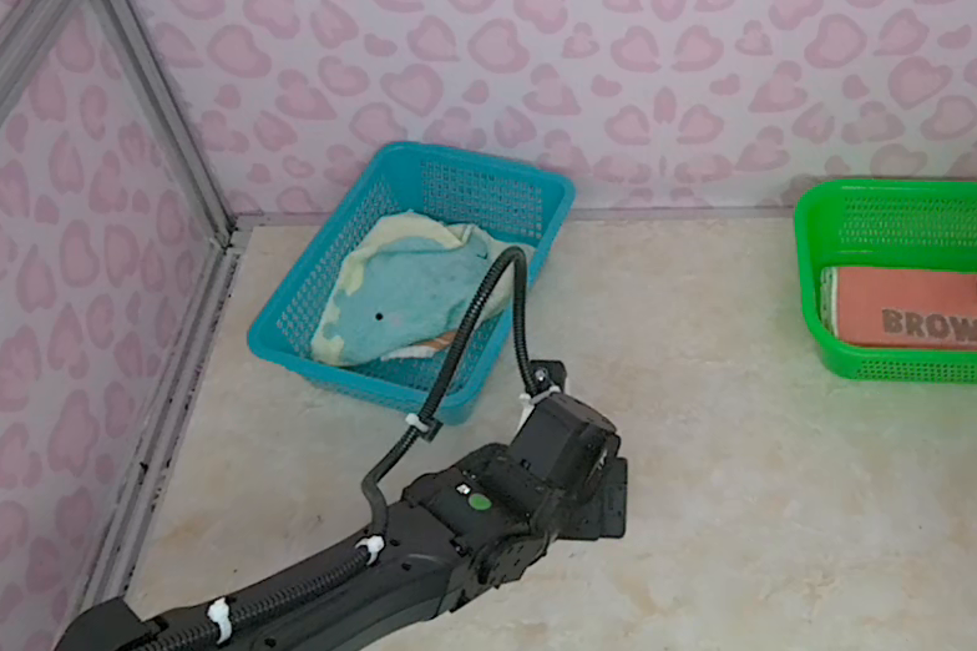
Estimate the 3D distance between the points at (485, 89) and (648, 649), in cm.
65.8
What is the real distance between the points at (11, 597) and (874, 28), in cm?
105.6
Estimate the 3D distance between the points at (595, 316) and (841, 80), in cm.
40.8
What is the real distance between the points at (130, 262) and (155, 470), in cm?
24.1
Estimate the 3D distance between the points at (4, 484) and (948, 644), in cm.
89.3
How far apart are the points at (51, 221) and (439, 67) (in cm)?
43.9
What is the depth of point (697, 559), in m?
0.933
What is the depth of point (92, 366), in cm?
100.0
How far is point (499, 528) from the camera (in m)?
0.601
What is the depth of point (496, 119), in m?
1.153
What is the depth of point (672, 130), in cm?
116.8
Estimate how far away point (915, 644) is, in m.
0.877
